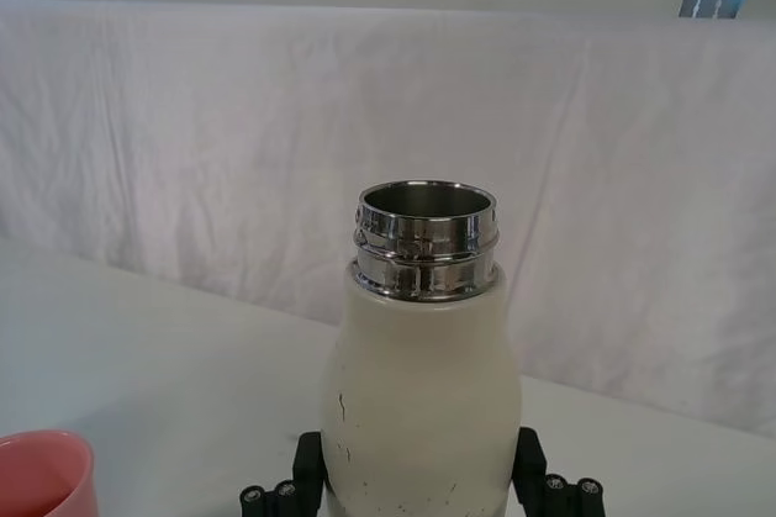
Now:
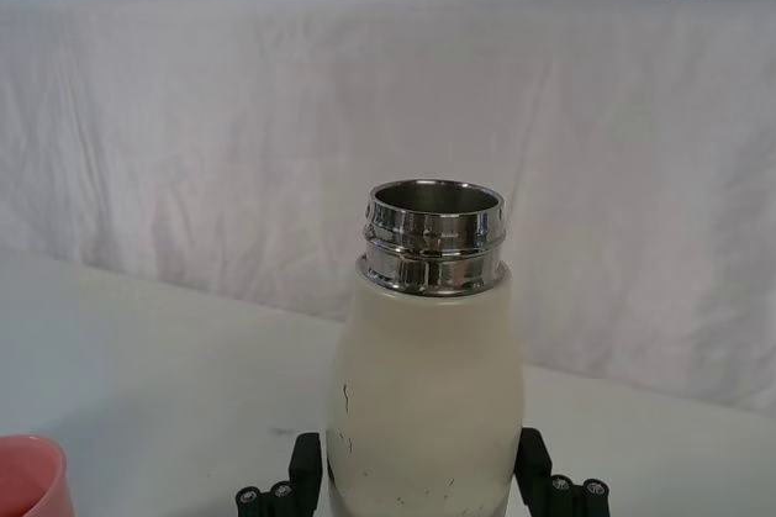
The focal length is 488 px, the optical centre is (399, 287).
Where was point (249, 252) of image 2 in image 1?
[270, 258]
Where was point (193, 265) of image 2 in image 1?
[214, 269]
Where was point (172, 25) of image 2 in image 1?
[204, 35]
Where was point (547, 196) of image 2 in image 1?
[568, 214]
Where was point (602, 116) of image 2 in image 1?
[626, 136]
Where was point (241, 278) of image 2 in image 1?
[260, 283]
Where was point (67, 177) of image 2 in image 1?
[96, 179]
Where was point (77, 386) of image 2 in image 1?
[99, 385]
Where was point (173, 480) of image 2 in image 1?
[191, 482]
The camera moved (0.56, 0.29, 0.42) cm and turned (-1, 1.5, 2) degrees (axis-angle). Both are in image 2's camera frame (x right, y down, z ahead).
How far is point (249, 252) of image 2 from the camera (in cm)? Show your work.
In image 1: (270, 258)
Lens distortion: small
With the camera's turn undone = (270, 258) rotated by (1, -1.5, -2) degrees = (255, 254)
Disparity in x = 255 - 249 = 6 px, too small to triangulate
Estimated depth ≈ 59.4 cm
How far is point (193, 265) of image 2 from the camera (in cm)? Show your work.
In image 1: (214, 269)
Lens distortion: small
With the camera's turn undone = (214, 269) rotated by (1, -1.5, -2) degrees = (198, 267)
Disparity in x = 198 - 193 = 5 px, too small to triangulate
Estimated depth ≈ 63.3 cm
